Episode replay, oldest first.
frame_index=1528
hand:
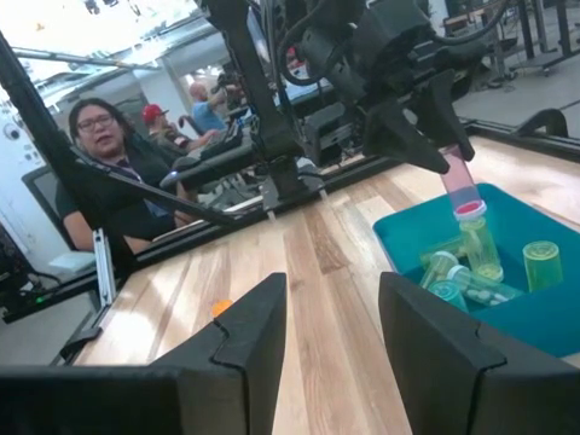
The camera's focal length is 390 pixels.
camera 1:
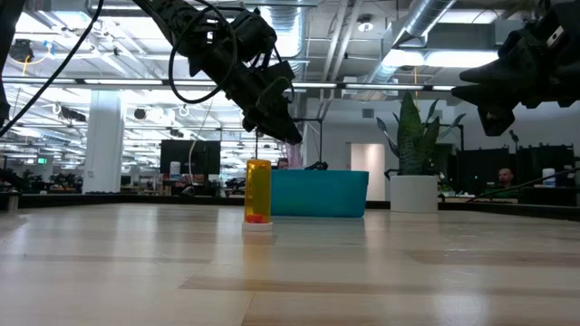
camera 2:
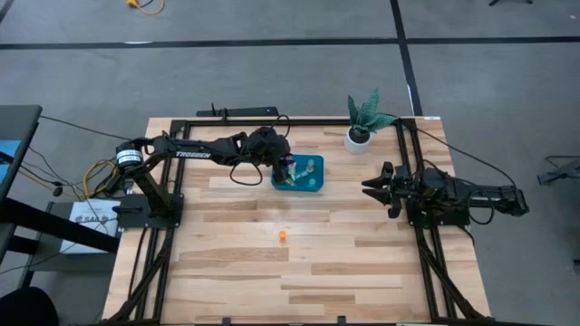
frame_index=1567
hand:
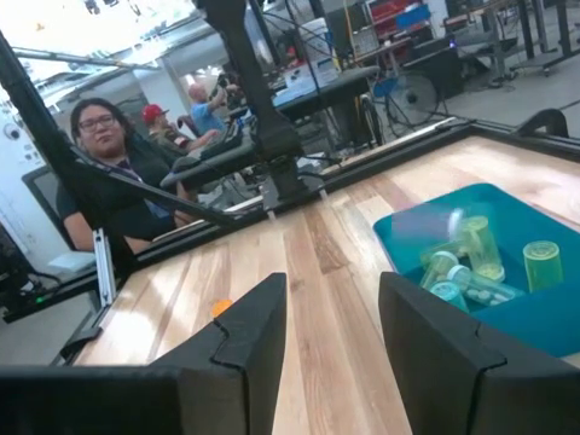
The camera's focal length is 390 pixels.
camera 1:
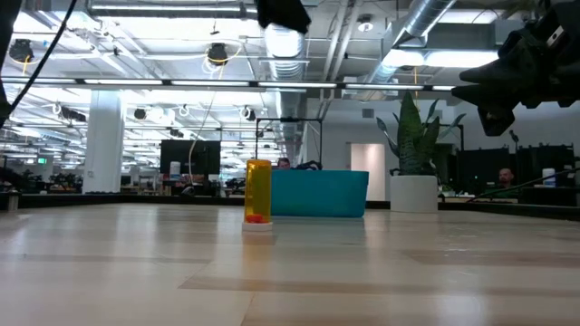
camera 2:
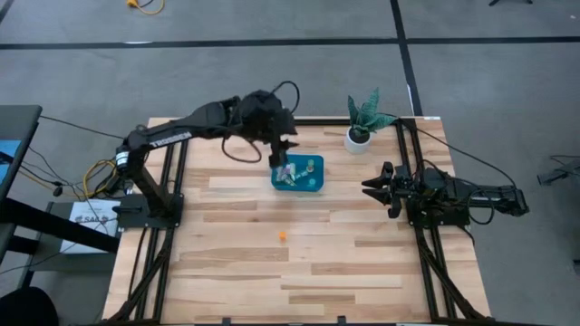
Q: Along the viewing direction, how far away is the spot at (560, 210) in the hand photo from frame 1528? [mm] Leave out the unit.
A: 417
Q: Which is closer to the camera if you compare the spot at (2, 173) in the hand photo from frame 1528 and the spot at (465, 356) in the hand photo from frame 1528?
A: spot at (465, 356) in the hand photo from frame 1528
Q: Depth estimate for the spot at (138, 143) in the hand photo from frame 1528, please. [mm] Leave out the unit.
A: 1775
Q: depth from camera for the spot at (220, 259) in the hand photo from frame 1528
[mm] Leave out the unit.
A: 665
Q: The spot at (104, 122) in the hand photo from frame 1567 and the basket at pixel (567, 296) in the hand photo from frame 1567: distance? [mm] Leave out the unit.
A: 1751
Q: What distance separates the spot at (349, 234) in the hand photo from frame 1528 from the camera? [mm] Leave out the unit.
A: 563
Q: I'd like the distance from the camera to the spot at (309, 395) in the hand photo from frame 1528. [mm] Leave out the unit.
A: 323
